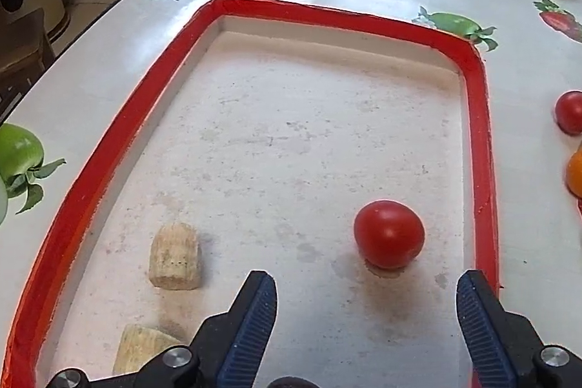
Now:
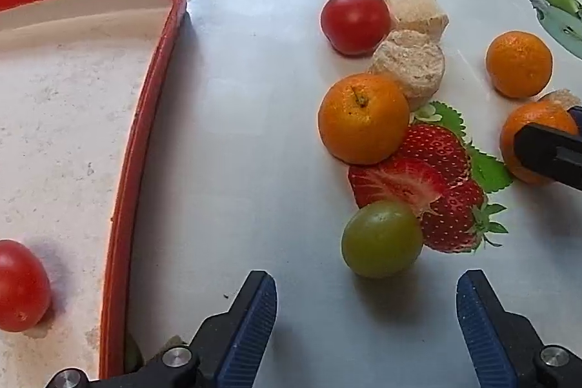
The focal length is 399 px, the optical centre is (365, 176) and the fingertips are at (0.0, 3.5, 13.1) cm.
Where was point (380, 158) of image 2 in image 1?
out of view
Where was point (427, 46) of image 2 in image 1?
out of view
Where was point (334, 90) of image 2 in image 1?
[580, 153]
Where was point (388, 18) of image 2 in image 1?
out of view
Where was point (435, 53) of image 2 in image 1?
out of view
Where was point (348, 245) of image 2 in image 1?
out of view
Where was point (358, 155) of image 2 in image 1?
out of view
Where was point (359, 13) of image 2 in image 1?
[581, 107]
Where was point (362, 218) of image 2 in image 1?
out of view
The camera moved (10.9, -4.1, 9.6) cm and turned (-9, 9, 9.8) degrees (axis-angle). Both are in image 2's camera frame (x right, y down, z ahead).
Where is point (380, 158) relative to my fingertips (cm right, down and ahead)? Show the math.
Match in image 1: out of view, so can't triangulate
Estimated depth ≈ 15.4 cm
Right of the camera = (x - centre x) * depth / focal length = (380 - 365) * 15.4 / 399 = 0.6 cm
Down from the camera = (y - centre y) * depth / focal length = (158 - 176) * 15.4 / 399 = -0.7 cm
Offset = (right, down, depth) - fingertips = (0.6, -0.7, 15.4) - (0.0, 3.5, 13.1) = (0.6, -4.2, 2.3) cm
Is that point where the fingertips would close? no
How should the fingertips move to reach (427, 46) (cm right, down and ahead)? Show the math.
Match in image 1: out of view, so can't triangulate
Estimated depth ≈ 16.7 cm
Right of the camera ≈ 2.7 cm
Down from the camera ≈ -5.7 cm
Offset = (right, down, depth) - fingertips = (2.7, -5.7, 16.7) - (0.0, 3.5, 13.1) = (2.7, -9.2, 3.6) cm
Is that point where the fingertips would close? no
